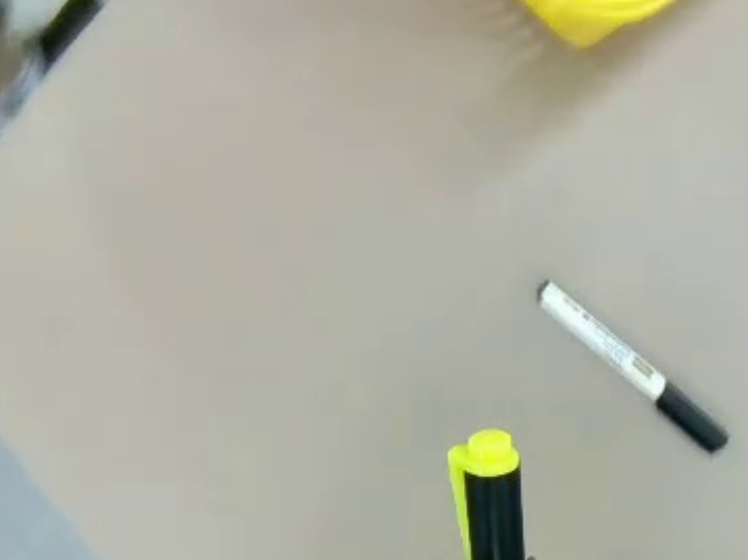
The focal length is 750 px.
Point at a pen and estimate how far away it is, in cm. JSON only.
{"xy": [678, 409], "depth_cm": 41.7}
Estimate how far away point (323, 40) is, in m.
0.405
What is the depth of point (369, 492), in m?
0.450
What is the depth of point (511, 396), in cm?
43.3
